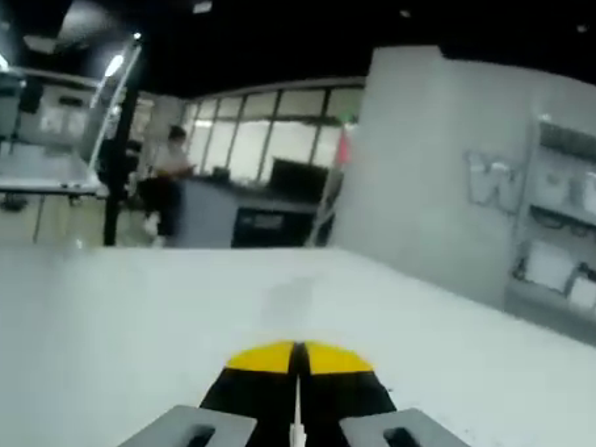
<question>How far away does pixel x=469, y=109 sit from the point where this was shot, in metres? A rough figure will do. Tell me briefly.</question>
<answer>Pixel x=469, y=109 sits about 2.1 meters away.</answer>
<question>How far from the camera would you say pixel x=425, y=97 is, in metres? A rough figure will do. Tell me briefly.</question>
<answer>Approximately 2.3 meters.</answer>
<question>Would you say pixel x=397, y=220 sits under 3.8 meters away from the camera? Yes or no?</question>
<answer>yes</answer>
<question>Please tell me the depth of pixel x=286, y=118 as seen from the camera. [metres] A rough figure will do. Tell me briefly.</question>
<answer>It's 4.0 meters away.</answer>
